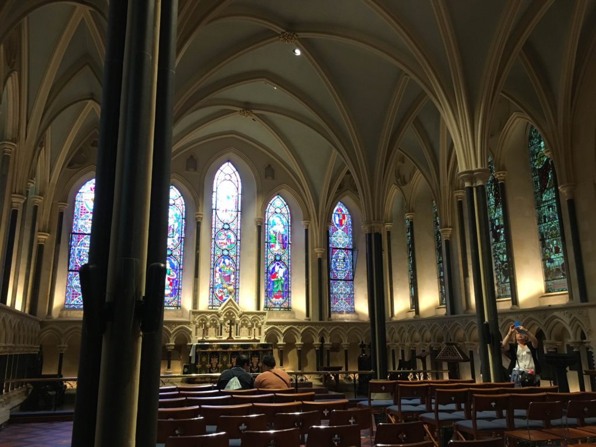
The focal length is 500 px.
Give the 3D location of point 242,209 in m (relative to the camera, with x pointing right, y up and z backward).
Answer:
(-2.37, 0.59, -21.69)

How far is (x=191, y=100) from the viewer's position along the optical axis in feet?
52.9

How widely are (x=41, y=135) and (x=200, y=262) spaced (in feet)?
26.8

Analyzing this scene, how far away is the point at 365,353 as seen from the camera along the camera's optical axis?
21.1 metres

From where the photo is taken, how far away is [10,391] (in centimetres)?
1311

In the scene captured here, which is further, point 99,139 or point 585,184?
point 585,184

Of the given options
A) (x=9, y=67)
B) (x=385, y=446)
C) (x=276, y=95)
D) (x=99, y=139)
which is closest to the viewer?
(x=385, y=446)

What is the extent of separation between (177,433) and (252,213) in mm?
17221

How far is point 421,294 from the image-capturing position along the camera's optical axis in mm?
20453

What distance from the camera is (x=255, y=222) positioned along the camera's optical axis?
842 inches

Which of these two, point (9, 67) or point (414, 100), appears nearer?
point (9, 67)

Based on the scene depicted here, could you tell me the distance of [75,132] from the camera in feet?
56.0

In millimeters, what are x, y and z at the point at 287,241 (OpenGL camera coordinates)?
(-472, -777, -22078)

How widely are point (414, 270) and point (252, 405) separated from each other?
651 inches

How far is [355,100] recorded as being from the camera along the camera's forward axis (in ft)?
53.7

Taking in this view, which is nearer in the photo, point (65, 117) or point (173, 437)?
point (173, 437)

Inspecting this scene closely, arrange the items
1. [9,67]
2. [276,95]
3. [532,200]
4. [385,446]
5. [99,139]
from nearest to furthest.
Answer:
[385,446] < [99,139] < [9,67] < [532,200] < [276,95]

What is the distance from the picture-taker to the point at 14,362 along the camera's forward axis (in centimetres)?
1396

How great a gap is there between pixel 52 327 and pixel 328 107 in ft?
40.1

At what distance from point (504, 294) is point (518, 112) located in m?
5.80

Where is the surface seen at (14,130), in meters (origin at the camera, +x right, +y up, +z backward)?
(-7.03, 2.32, -12.52)

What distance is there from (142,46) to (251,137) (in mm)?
16740

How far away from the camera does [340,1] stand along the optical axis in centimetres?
1324
